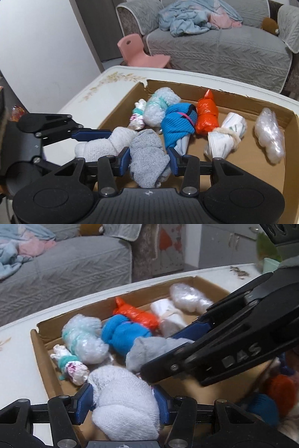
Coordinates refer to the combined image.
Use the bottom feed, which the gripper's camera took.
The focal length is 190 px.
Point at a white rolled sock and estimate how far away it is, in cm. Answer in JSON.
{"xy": [125, 402], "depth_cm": 11.6}
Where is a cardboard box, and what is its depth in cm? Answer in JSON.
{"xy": [41, 351], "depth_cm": 20.7}
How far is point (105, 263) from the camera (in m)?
1.015
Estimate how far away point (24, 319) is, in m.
0.351
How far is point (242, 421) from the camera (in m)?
0.076
